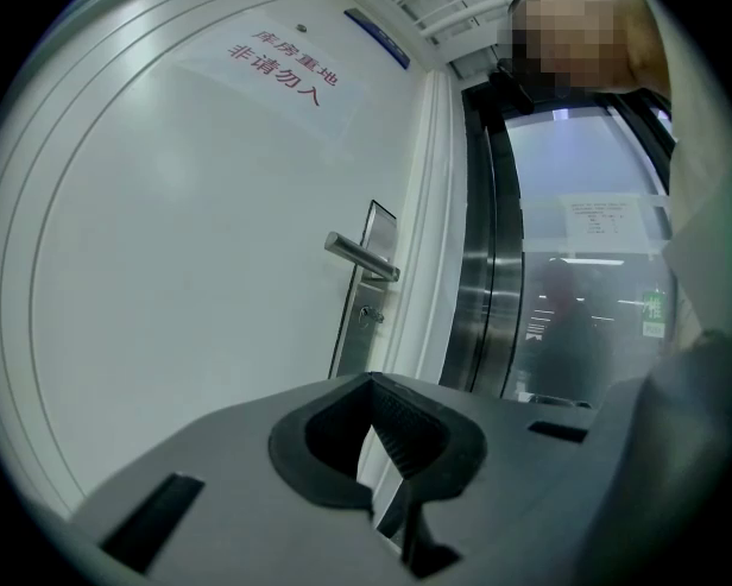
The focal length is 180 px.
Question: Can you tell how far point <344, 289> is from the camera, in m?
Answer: ~0.281m

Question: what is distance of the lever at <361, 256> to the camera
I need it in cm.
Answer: ~21.6cm

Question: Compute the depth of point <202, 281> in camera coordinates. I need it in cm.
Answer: ~15.5cm

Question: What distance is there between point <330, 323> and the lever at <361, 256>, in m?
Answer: ~0.118m

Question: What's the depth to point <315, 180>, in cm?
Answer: ~23.3cm

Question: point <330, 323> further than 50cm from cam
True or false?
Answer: false

